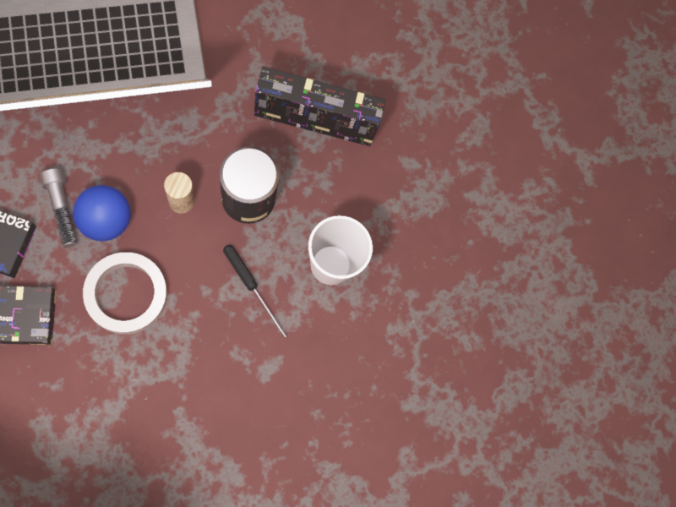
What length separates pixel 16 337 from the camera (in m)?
1.05

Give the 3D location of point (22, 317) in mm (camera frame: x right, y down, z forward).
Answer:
(-398, 80, 1060)

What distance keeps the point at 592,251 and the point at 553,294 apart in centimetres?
8.9

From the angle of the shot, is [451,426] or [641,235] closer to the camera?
[451,426]

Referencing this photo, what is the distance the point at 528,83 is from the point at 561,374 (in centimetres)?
43.0

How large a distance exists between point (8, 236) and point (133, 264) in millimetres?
162

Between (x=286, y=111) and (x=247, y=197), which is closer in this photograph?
(x=247, y=197)

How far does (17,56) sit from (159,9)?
20.4cm

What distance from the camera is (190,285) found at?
1.12m

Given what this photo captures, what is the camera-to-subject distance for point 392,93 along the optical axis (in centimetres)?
121.7

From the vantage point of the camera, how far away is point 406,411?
3.672 feet

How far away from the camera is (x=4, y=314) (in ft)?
3.47

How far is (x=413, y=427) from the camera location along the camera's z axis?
3.660 ft

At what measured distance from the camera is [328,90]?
3.650 ft

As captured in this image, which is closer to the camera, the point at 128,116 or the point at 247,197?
the point at 247,197

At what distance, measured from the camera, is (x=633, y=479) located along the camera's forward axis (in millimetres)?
1135

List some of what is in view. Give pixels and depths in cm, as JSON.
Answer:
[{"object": "cylinder", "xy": [179, 192], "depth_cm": 107.4}, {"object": "laptop", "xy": [96, 50], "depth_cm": 116.5}, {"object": "ball", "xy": [101, 213], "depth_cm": 105.7}]

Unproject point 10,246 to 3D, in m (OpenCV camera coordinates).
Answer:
(-0.420, -0.009, 1.077)
